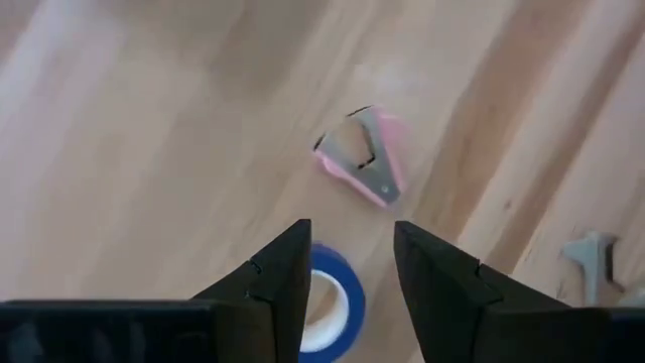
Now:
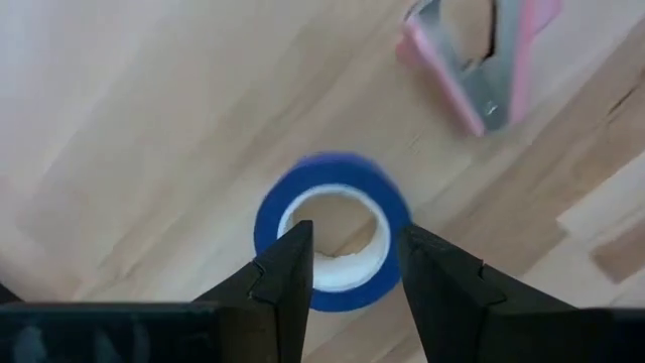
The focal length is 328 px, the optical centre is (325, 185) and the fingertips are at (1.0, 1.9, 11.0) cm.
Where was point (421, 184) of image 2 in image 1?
[357, 250]
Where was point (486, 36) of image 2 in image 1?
[367, 149]
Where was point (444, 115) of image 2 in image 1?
[358, 200]
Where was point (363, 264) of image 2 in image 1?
[330, 328]
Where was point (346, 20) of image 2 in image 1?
[276, 154]
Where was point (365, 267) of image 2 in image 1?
[331, 331]
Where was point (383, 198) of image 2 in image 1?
[333, 271]
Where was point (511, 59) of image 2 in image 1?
[386, 158]
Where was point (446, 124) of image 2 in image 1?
[361, 206]
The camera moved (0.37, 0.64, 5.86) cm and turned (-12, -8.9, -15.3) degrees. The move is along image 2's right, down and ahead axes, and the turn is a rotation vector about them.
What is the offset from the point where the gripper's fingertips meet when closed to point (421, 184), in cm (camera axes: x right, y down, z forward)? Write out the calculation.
Same point in image 1: (357, 250)
Lens distortion: small
Without the rotation = (357, 250) rotated by (12, 8.9, 15.3) degrees = (399, 195)
Disparity in x = 399 − 421 = -22 px
Pixels from centre = 399 − 325 = 74 px
Depth = (focal length × move right − pixels from centre × move ahead) ÷ disparity = (328 × 0.37 − 74 × 5.86) ÷ (-22) = (121.36 − 433.64) ÷ (-22) = -312.28 ÷ (-22) = 14.2 cm
Right of the camera = (x − centre x) × depth ÷ focal length = (421 − 325) × 14.2 ÷ 328 = 4.2 cm
Down from the camera = (y − centre y) × depth ÷ focal length = (184 − 185) × 14.2 ÷ 328 = 0.0 cm
Offset = (right, down, depth) − fingertips = (4.2, 0.0, 14.2) − (1.0, 1.9, 11.0) = (3.2, -1.9, 3.2) cm
Between the fingers? no
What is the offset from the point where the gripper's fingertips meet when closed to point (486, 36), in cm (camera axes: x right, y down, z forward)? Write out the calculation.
Same point in image 1: (367, 149)
Lens distortion: small
Without the rotation = (367, 149) rotated by (12, 8.9, 15.3) degrees = (441, 96)
Disparity in y = 96 − 36 = 60 px
Pixels from centre = 96 − 185 = -89 px
Depth = (focal length × move down − pixels from centre × move ahead) ÷ disparity = (328 × 0.64 − (-89) × 5.86) ÷ 60 = (209.92 − (-521.54)) ÷ 60 = 731.46 ÷ 60 = 12.2 cm
Right of the camera = (x − centre x) × depth ÷ focal length = (486 − 325) × 12.2 ÷ 328 = 6.0 cm
Down from the camera = (y − centre y) × depth ÷ focal length = (36 − 185) × 12.2 ÷ 328 = -5.5 cm
Offset = (right, down, depth) − fingertips = (6.0, -5.5, 12.2) − (1.0, 1.9, 11.0) = (5.0, -7.4, 1.2) cm
Between the fingers? no
